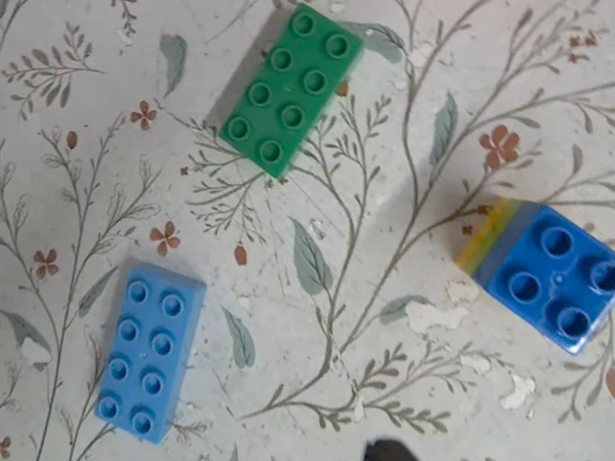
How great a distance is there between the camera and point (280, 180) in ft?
0.907

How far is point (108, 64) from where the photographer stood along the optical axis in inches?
10.99

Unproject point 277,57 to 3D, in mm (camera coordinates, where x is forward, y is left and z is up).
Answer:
(252, 14, 67)

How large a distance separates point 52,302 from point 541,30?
0.243m

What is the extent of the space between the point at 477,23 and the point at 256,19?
0.304ft

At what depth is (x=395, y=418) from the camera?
27.9cm

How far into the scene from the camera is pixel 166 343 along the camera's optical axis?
0.879 ft

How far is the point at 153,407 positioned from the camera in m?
0.271

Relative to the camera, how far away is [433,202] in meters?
0.270

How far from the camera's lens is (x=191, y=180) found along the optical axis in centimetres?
28.0

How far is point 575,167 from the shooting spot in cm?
26.5

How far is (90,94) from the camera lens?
0.281 metres

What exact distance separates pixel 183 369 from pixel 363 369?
0.250ft

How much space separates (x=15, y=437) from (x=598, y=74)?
0.298 m

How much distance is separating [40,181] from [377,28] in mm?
172

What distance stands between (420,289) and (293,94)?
91 mm

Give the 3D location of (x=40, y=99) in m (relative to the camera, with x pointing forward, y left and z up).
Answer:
(0.284, 0.133, 0.060)

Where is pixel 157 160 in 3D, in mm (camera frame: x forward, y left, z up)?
(281, 71, 31)
